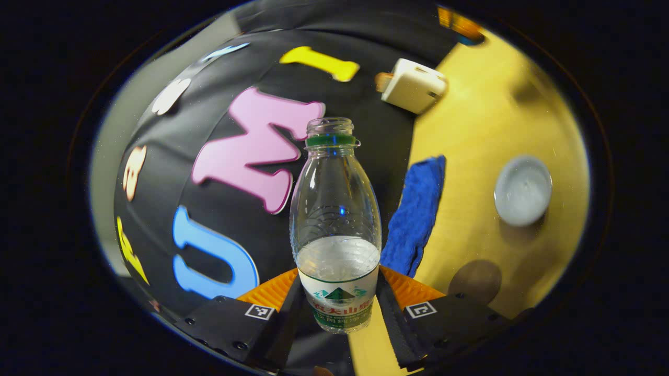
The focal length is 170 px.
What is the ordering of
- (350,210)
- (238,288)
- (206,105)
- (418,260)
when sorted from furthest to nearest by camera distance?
(206,105) > (238,288) > (418,260) > (350,210)

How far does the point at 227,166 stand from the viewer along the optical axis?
0.364 metres

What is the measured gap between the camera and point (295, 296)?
91 millimetres

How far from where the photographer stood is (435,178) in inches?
13.08

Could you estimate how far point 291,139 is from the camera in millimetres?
398

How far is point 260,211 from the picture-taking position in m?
0.371

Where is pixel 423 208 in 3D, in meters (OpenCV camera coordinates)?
(0.197, 0.043, 0.328)

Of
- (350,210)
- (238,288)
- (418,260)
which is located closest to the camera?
(350,210)

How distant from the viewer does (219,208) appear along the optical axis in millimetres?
354

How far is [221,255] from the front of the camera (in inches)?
13.27

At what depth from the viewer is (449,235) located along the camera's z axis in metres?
0.256

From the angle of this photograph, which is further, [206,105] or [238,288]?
[206,105]

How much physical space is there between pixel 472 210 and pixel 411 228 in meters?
0.137

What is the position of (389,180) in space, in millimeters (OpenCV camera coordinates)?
(157, -34, 456)

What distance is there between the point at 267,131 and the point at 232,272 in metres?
0.438

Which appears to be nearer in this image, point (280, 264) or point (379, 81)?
point (280, 264)

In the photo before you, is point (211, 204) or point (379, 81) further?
point (379, 81)

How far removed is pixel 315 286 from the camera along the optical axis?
0.306ft

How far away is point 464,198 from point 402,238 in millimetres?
163

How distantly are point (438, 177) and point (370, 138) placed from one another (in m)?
0.229

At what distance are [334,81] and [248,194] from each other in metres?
0.473

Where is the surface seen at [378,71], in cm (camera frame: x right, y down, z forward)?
(17.7, -53.9, 48.0)

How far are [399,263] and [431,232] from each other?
105mm
